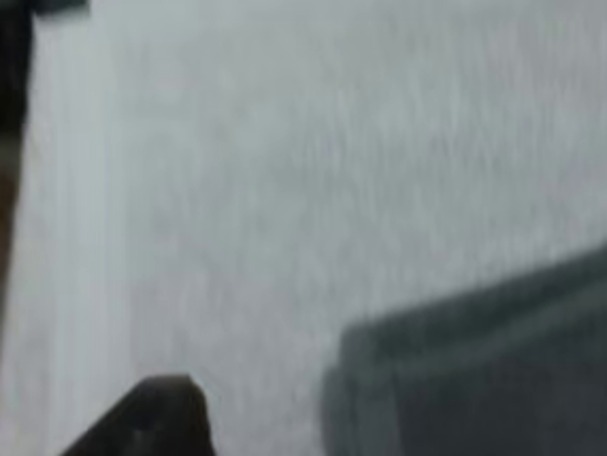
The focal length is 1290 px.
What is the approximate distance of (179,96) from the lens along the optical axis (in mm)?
578

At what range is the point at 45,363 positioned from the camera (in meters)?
0.534

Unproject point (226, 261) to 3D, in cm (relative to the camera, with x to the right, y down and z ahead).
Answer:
(-3.1, 1.3, 53.3)

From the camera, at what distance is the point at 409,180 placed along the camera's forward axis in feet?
1.728

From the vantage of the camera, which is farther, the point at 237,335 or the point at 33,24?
the point at 33,24

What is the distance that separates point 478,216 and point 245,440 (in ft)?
0.404

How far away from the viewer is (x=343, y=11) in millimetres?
577

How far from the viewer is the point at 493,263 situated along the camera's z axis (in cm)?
49.9

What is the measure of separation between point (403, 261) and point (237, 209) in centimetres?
7.6

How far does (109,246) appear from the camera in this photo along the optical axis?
0.552 m

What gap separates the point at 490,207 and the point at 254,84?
125 mm

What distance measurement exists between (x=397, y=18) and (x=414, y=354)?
168mm

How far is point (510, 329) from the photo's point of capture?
0.467 metres

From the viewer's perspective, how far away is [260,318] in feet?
1.694

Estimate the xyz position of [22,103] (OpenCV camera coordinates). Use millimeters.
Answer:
(-137, -62, 657)

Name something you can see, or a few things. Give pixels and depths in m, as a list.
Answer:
- folded towel (578,446): 0.437 m

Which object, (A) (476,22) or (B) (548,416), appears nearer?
(B) (548,416)
